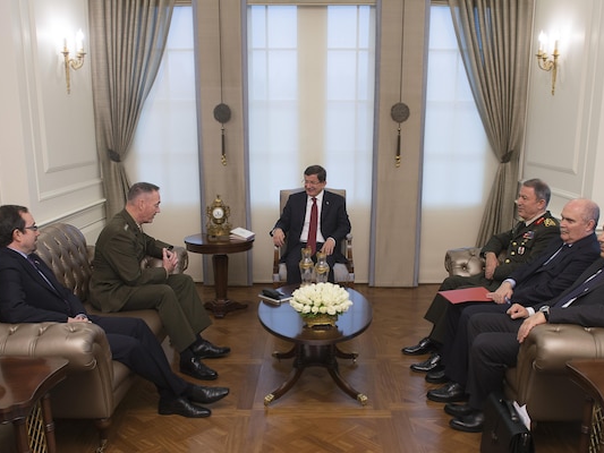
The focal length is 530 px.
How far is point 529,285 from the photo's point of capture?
3150 mm

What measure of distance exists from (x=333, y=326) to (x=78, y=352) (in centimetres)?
128

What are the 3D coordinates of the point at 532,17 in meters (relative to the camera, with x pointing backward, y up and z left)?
(-4.71, 1.87, -2.05)

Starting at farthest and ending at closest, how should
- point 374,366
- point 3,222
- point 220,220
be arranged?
point 220,220 → point 374,366 → point 3,222

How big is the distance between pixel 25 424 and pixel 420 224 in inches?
156

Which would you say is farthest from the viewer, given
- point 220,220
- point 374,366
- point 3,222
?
point 220,220

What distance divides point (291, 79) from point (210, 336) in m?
2.48

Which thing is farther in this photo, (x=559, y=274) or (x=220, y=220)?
(x=220, y=220)

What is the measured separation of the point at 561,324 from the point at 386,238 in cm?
268

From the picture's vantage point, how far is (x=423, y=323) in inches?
168

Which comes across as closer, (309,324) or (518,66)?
(309,324)

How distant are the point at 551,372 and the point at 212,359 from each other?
2.17 meters

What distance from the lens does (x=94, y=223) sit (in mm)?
4769

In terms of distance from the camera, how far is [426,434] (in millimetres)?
2752

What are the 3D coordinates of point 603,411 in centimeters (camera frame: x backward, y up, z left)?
(-198, -70, -114)

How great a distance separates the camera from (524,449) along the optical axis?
2.17 meters

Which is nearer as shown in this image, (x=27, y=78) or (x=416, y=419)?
(x=416, y=419)

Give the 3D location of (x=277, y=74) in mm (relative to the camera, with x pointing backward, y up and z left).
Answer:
(-4967, 1421, 232)

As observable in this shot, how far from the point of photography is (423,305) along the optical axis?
4.73 m

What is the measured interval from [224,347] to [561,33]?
3554 millimetres

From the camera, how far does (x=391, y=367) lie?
350cm

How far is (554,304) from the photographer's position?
2828 mm

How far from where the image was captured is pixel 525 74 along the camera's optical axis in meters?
4.81
